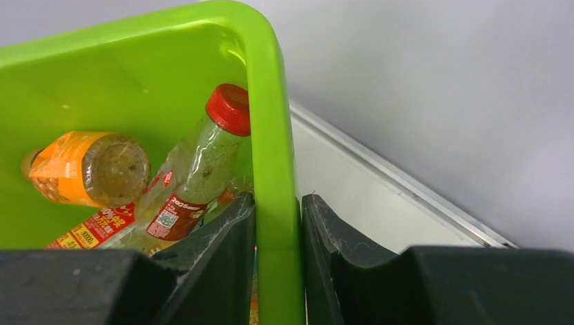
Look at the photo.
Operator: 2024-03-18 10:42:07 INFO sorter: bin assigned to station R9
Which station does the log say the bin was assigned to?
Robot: The log says the bin was assigned to station R9.
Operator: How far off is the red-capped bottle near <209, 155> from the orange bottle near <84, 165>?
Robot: 98 millimetres
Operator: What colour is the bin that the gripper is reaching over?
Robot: The bin is bright green.
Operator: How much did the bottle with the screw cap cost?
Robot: The photo doesn't show a price, so I can't tell what the bottle cost.
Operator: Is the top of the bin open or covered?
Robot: Open at the top.
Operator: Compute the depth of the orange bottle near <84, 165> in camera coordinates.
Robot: 214 millimetres
